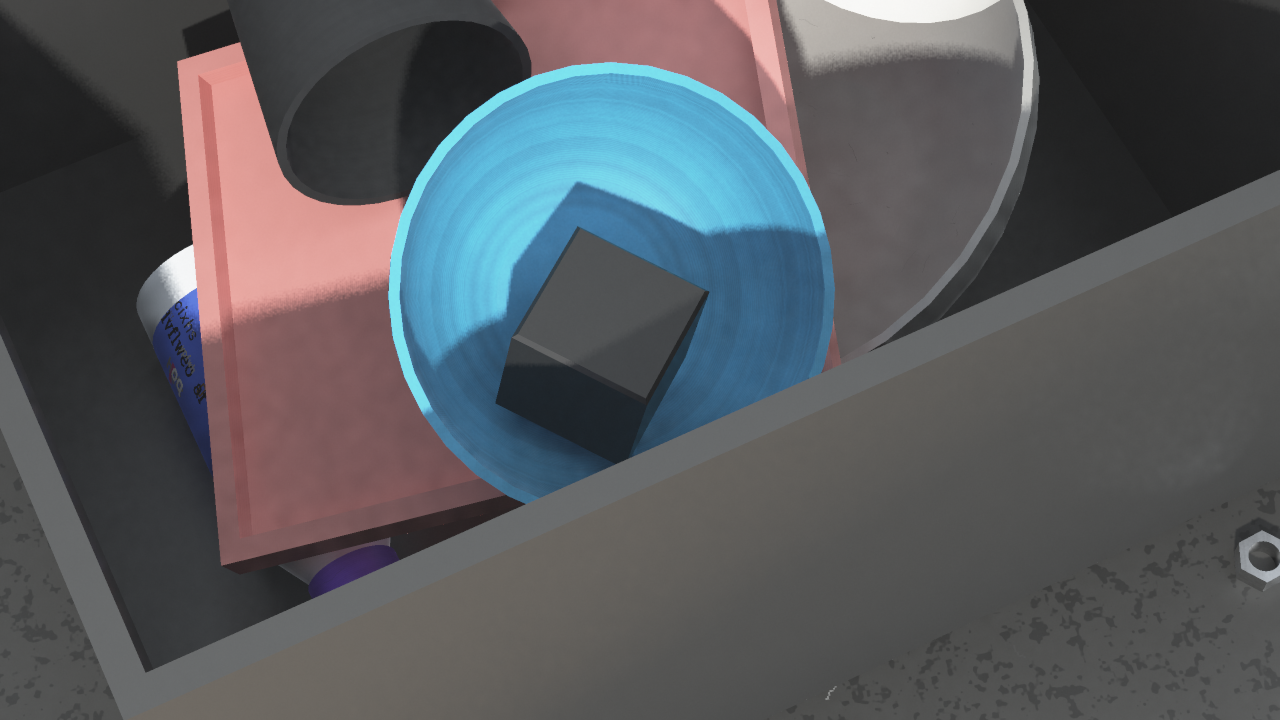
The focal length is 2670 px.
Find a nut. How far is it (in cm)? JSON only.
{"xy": [1249, 570], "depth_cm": 86.9}
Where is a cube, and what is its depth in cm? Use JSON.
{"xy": [600, 346], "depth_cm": 72.5}
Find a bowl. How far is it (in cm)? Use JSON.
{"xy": [629, 191], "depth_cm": 78.2}
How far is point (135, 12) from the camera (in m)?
0.890
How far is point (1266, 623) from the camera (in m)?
0.870
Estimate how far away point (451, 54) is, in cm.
84.1
